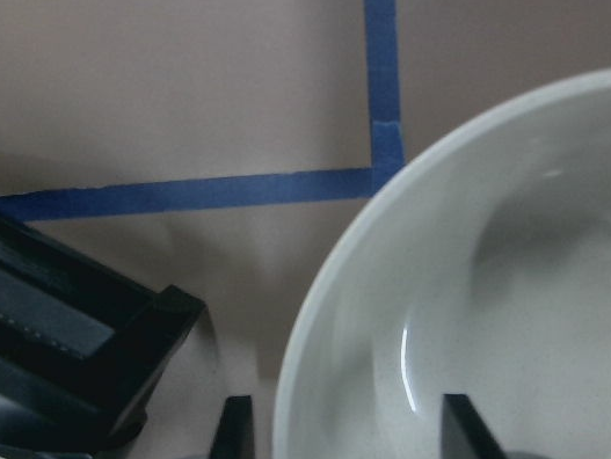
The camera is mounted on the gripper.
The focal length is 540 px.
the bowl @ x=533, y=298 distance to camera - 7.0 inches
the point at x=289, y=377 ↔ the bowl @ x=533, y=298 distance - 3.6 inches
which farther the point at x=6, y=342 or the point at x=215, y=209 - the point at x=215, y=209
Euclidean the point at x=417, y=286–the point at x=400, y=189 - 1.8 inches
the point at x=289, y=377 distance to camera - 5.5 inches
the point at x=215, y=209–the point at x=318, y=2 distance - 2.9 inches
